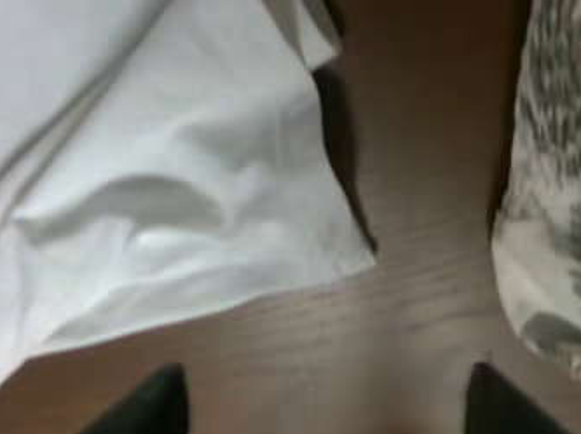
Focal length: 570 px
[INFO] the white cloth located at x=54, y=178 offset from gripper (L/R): left by 0.11 m
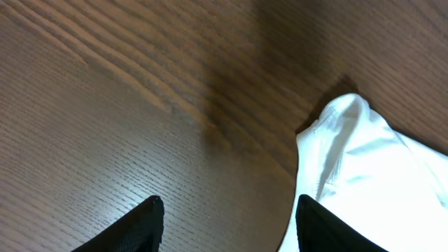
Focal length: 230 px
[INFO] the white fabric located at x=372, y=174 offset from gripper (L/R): right by 0.14 m
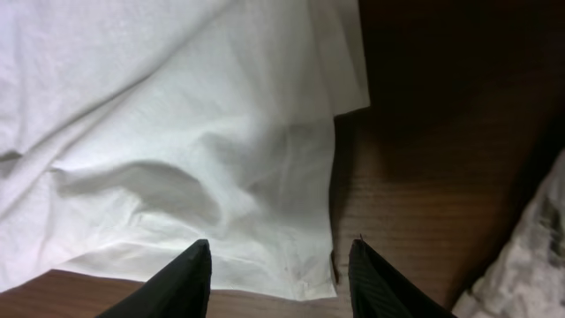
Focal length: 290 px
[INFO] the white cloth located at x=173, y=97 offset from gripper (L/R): left by 0.05 m
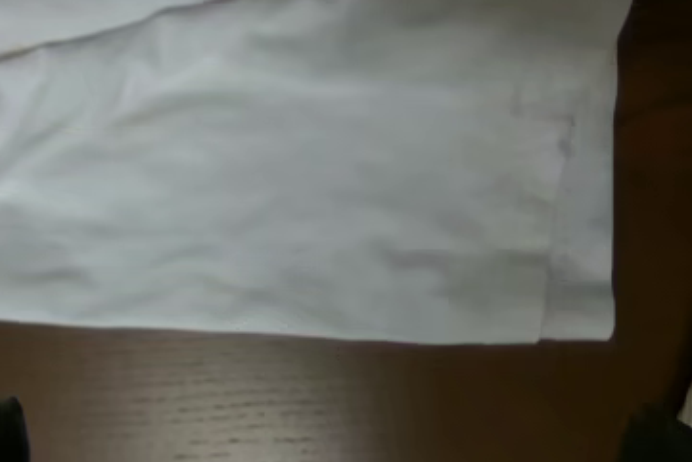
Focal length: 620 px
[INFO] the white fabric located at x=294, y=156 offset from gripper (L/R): left by 0.01 m
